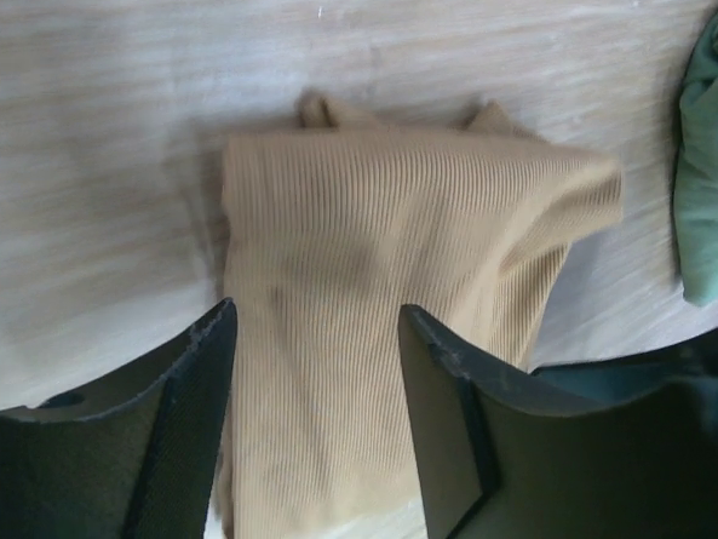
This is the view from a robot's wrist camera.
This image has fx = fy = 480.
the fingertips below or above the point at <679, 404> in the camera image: Above
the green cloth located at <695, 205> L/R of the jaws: Right
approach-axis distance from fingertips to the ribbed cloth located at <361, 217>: 1.6 cm
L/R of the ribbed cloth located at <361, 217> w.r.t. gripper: Right
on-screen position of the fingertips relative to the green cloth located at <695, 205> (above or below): Below
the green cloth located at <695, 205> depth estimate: 30.6 cm
